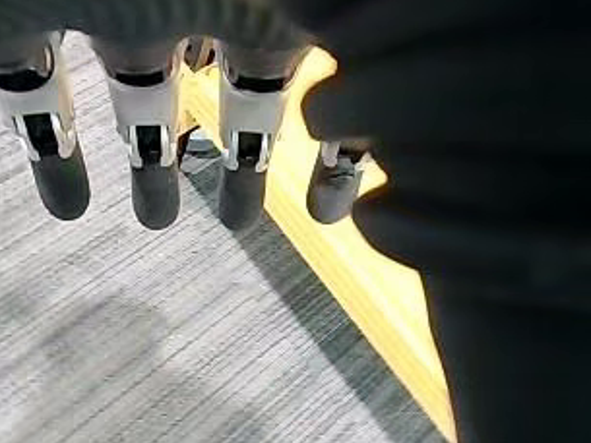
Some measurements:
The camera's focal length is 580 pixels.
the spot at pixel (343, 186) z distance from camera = 150 mm
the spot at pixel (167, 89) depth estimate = 144 mm
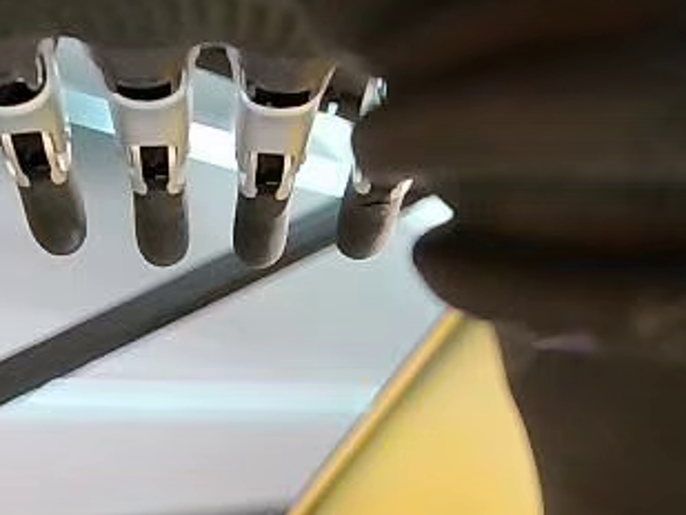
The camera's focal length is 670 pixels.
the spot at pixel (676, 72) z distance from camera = 50 mm
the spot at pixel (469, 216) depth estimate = 66 mm
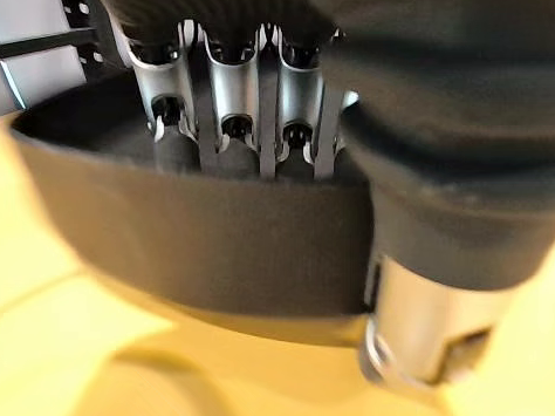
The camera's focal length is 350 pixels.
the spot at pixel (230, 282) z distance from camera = 105 mm
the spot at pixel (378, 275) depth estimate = 84 mm
